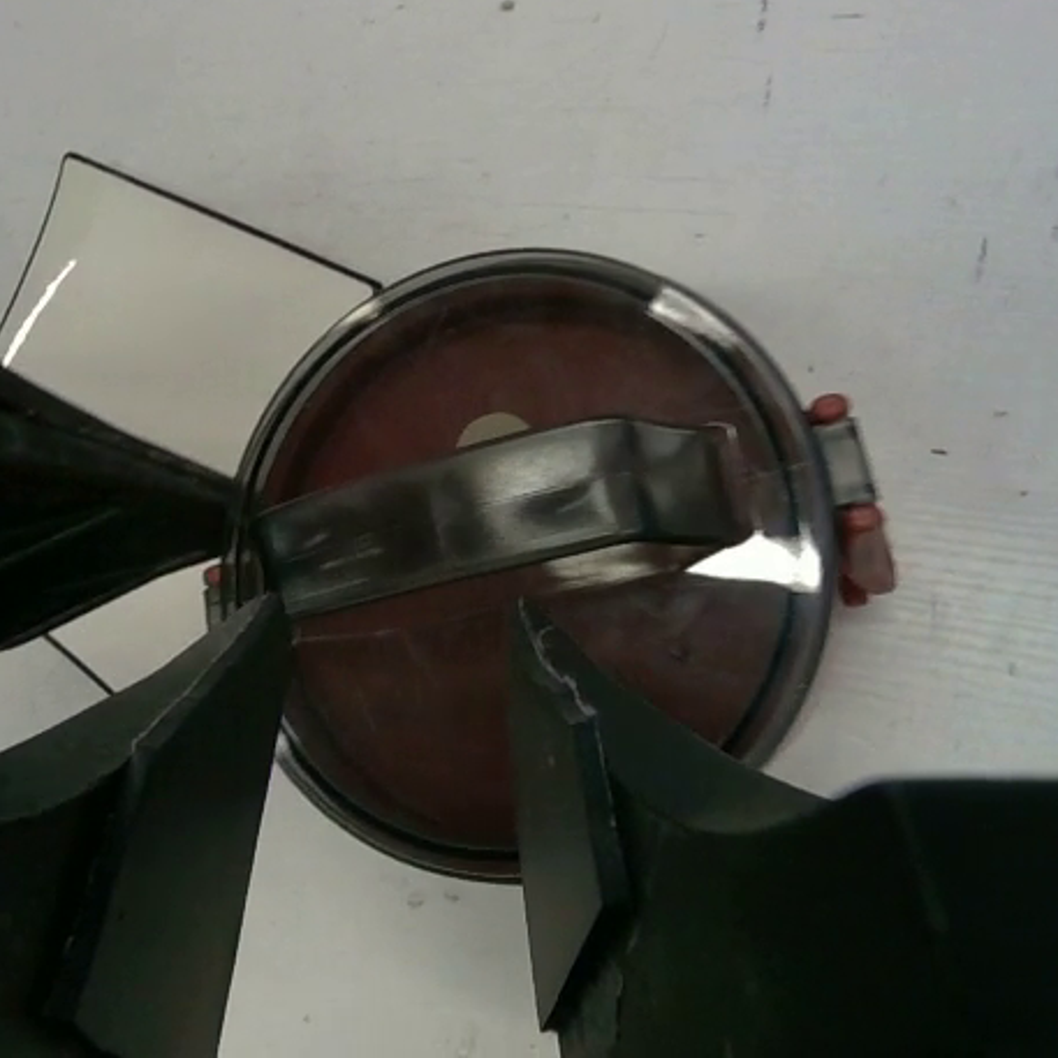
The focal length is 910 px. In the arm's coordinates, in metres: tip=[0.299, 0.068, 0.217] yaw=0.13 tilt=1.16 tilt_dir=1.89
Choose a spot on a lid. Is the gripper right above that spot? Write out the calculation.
Lid: at (663, 665)
Where the gripper would land: (637, 681)
Error right in the image ≈ 0.032 m
Error up in the image ≈ -0.004 m
Image right, in the arm's axes = (cos(yaw), sin(yaw)) = (cos(0.13), sin(0.13)) = (0.992, 0.130)
Image up, in the arm's axes = (-sin(yaw), cos(yaw)) = (-0.130, 0.992)
Move = error right · image right + error up · image up = 0.032 · (0.992, 0.130) + (-0.004) · (-0.130, 0.992) = (0.032, 0.000) m
New position = tip + move = (0.299, 0.068) + (0.032, 0.000) = (0.331, 0.068) m
Distance to move = √(0.032² + 0.000²) = 0.032 m
Lined up (within 0.02 m)? 0.032 ≥ 0.02, so no
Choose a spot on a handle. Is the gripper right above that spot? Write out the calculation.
Handle: at (501, 515)
Where the gripper would land: (637, 681)
Error right in the image ≈ 0.010 m (measured parallel to the ground, though from here the point appears left of the landing spot)
Error up in the image ≈ 0.022 m
Image right, in the arm's axes = (cos(yaw), sin(yaw)) = (cos(0.13), sin(0.13)) = (0.992, 0.130)
Image up, in the arm's axes = (-sin(yaw), cos(yaw)) = (-0.130, 0.992)
Move = error right · image right + error up · image up = 0.010 · (0.992, 0.130) + 0.022 · (-0.130, 0.992) = (0.007, 0.023) m
New position = tip + move = (0.299, 0.068) + (0.007, 0.023) = (0.306, 0.091) m
Distance to move = √(0.007² + 0.023²) = 0.024 m
Lined up (within 0.02 m)? 0.024 ≥ 0.02, so no
